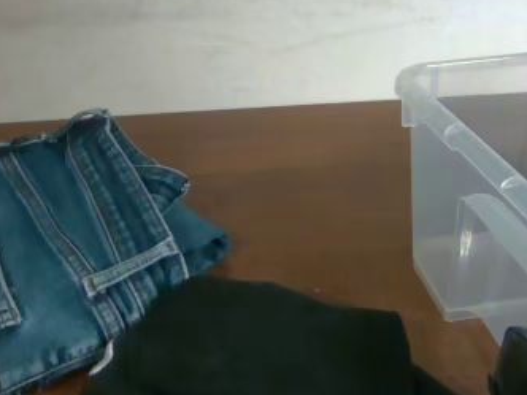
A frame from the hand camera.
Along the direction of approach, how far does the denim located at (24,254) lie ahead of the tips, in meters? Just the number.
0.205
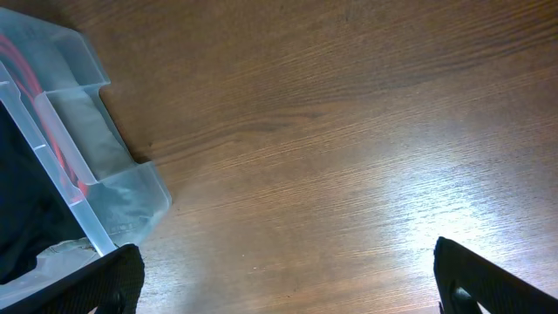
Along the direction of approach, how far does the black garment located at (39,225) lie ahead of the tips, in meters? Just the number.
0.178
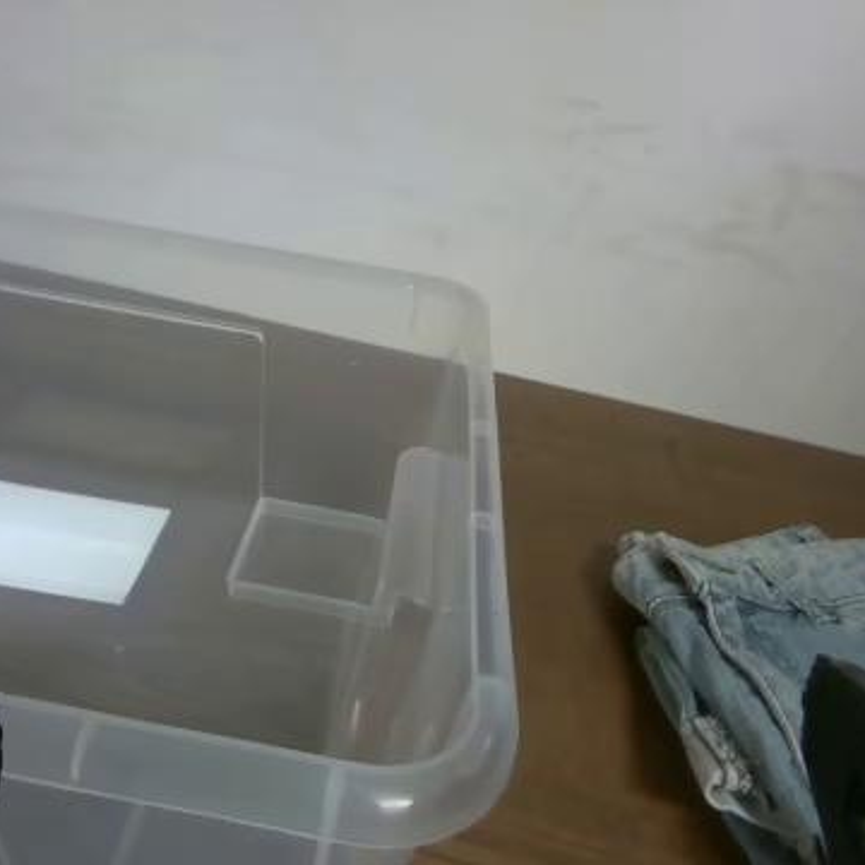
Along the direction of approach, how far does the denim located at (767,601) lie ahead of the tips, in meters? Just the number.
0.218
